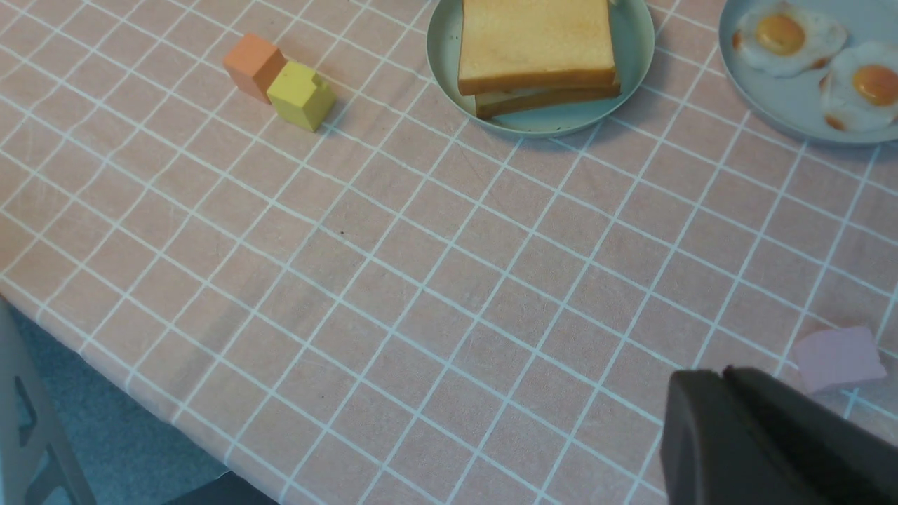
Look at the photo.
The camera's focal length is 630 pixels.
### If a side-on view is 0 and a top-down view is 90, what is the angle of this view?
66°.

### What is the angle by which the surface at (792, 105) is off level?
1°.

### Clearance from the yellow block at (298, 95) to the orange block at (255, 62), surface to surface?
1 cm.

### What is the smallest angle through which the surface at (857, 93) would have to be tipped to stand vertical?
85°.

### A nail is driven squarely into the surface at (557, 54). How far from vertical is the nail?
1°.

